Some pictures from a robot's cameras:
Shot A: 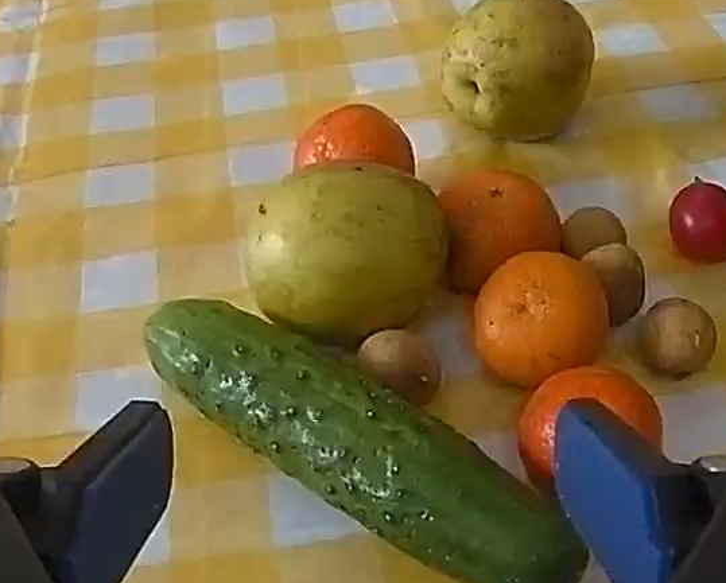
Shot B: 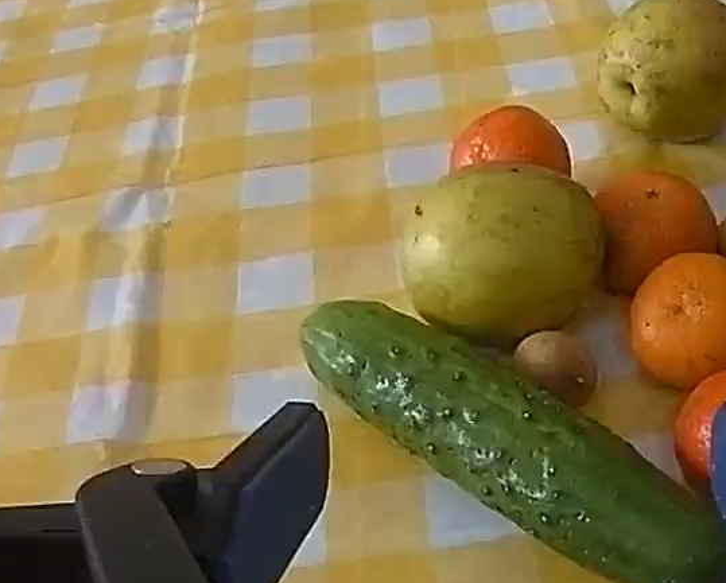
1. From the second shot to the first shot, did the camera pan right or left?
Right.
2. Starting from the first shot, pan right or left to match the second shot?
Left.
